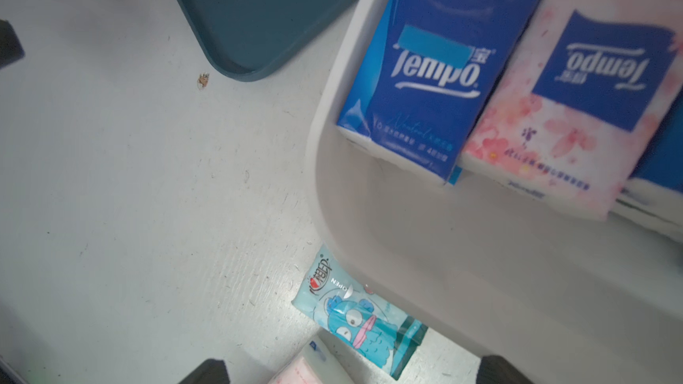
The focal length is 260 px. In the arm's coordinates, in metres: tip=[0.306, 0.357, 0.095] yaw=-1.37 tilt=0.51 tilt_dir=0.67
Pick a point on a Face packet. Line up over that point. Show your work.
Face packet: pixel (351, 312)
Going straight down, the gripper lands at: (364, 306)
Offset right in the image ≈ -0.008 m
Offset up in the image ≈ -0.004 m
Image right, in the arm's axes = (cos(yaw), sin(yaw)) = (cos(-1.37), sin(-1.37)) = (0.199, -0.980)
Image up, in the arm's axes = (-sin(yaw), cos(yaw)) = (0.980, 0.199)
Move = offset right × image right + offset up × image up = -0.008 × (0.199, -0.980) + (-0.004) × (0.980, 0.199) = (-0.006, 0.007) m
Goal = tip + move = (0.306, 0.357) + (-0.006, 0.007) = (0.300, 0.364) m
Length of the move = √((-0.006)² + 0.007²) = 0.009 m
Lined up before the move (within 0.02 m)? 0.009 < 0.02, so yes
